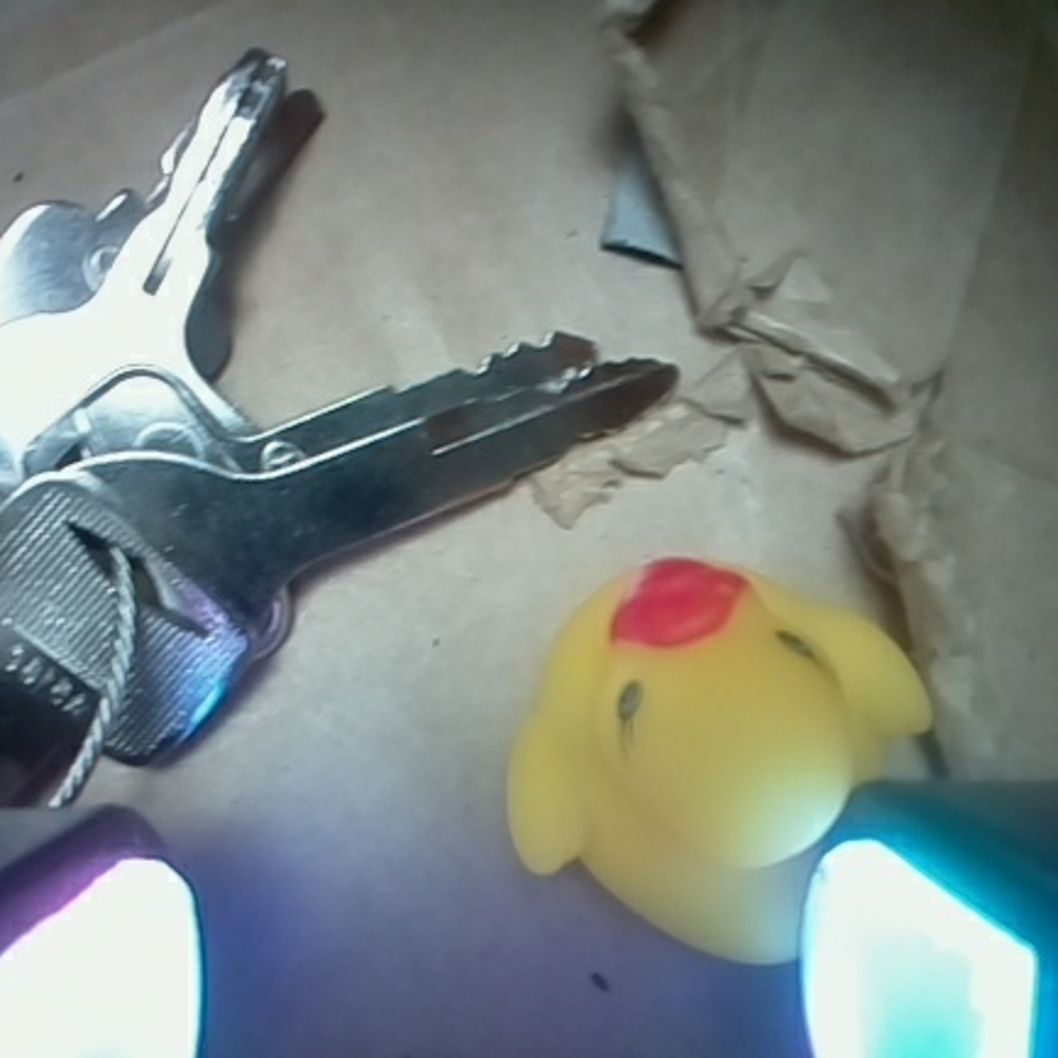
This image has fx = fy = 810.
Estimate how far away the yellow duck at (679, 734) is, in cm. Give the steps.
Real size: about 2.8 cm
Edges: (544, 671), (840, 810)
Size in the image = sqrt((840 - 544)^2 + (810 - 671)^2) = 327 px
Distance from the camera = focal length * real size / size in the image = 810 * 2.8 / 327 = 6.9 cm
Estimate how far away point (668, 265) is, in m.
0.08
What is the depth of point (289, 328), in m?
0.08
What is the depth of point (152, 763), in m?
0.08
